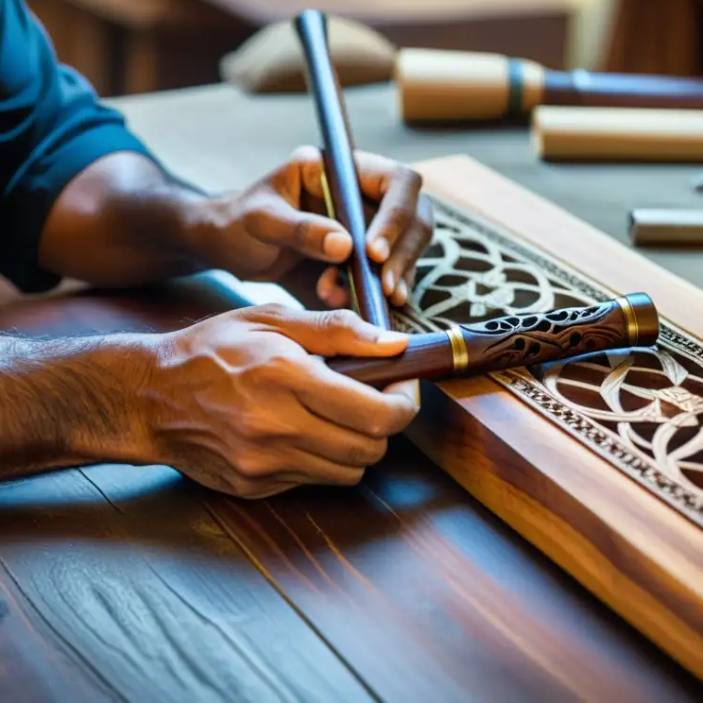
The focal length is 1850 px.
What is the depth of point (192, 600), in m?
0.810
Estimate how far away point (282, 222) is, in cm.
99.1
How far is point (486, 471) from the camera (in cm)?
87.0
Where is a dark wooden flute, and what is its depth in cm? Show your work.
Position in the image: (512, 342)
Edge pixels: (333, 368), (658, 316)
Apparent size = sqrt((658 - 333)**2 + (368 - 316)**2) = 329 px
Real size ~ 16.0 cm
Distance = focal length * real size / apparent size = 1850 * 16.0 / 329 = 90.0 cm
